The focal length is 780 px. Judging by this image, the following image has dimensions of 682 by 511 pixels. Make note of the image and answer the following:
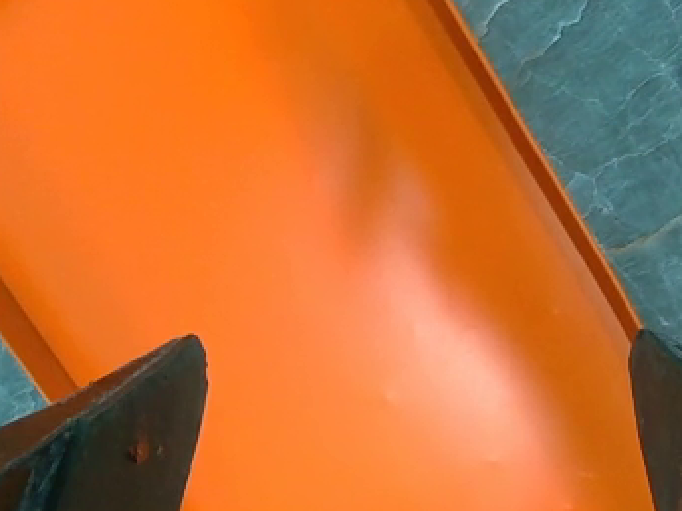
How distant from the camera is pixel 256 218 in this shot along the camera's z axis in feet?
0.932

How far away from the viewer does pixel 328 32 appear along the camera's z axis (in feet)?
0.870

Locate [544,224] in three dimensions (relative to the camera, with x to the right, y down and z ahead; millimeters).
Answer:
(71, -11, 266)

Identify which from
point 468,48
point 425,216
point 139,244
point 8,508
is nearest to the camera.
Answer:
point 8,508

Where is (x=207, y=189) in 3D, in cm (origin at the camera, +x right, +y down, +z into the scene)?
(-4.7, -2.4, 28.5)

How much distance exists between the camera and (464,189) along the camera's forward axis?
0.879 ft

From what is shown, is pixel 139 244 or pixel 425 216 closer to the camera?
pixel 425 216

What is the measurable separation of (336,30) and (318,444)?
153mm

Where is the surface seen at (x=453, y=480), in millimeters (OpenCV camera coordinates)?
(43, 86, 292)

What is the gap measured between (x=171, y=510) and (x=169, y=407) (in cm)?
1.8

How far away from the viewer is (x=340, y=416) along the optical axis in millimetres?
295

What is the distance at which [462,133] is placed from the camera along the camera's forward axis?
0.264m

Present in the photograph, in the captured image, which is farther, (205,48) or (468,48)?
(205,48)

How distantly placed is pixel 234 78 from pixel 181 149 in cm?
3.2

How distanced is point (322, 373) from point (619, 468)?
4.59 inches

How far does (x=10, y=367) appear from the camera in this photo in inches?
12.43

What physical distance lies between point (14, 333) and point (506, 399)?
0.614 feet

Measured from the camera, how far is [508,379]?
0.918 feet

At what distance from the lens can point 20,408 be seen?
0.319 m

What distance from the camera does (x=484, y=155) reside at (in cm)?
26.4

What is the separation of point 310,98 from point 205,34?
4.2 cm

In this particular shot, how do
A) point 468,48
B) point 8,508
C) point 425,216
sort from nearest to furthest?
point 8,508, point 468,48, point 425,216
